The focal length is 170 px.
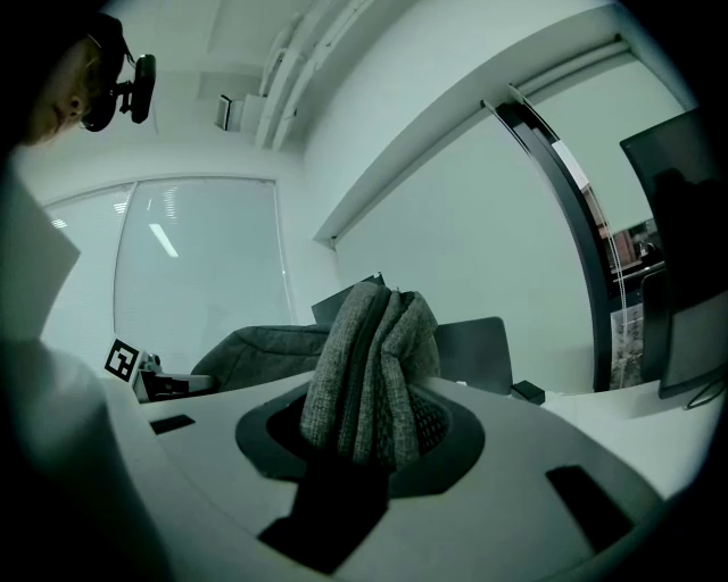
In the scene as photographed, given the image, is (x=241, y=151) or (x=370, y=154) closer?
(x=370, y=154)

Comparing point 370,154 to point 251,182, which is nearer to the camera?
point 370,154

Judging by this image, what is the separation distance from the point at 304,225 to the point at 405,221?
2.812 ft

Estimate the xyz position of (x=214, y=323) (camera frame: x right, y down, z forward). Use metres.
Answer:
(-0.891, 0.208, 0.818)

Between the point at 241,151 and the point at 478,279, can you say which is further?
the point at 241,151

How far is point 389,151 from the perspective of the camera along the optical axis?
0.654 m

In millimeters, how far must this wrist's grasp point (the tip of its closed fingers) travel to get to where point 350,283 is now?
1118

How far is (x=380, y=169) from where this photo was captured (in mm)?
757

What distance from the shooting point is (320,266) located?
4.203ft

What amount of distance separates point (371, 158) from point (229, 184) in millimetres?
1135

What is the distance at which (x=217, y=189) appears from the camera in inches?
37.28

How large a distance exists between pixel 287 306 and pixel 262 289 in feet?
0.662

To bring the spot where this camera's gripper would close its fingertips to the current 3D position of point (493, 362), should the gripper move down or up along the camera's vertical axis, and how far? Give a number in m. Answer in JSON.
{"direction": "down", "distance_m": 0.151}

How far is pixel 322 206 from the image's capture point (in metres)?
1.135

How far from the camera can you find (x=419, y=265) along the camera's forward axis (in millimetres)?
771

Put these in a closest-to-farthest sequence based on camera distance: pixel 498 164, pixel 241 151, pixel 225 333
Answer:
pixel 498 164 < pixel 225 333 < pixel 241 151

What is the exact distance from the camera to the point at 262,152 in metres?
1.187

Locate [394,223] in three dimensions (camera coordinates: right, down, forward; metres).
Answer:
(0.154, -0.341, 0.861)

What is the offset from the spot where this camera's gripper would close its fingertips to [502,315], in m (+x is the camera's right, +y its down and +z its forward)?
(0.489, 0.042, 0.400)

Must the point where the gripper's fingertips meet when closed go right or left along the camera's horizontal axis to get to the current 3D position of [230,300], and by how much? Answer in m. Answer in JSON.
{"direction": "left", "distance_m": 0.822}

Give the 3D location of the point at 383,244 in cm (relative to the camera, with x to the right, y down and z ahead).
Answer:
(10.6, -24.1, 93.3)

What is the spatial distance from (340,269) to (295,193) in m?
0.784

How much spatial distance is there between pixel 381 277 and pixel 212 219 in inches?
49.32

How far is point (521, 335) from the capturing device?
1.482 feet

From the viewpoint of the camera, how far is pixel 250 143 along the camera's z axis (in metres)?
1.129

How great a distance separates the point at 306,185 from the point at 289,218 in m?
0.400

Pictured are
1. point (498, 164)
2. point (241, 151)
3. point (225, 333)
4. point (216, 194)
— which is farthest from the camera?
point (241, 151)
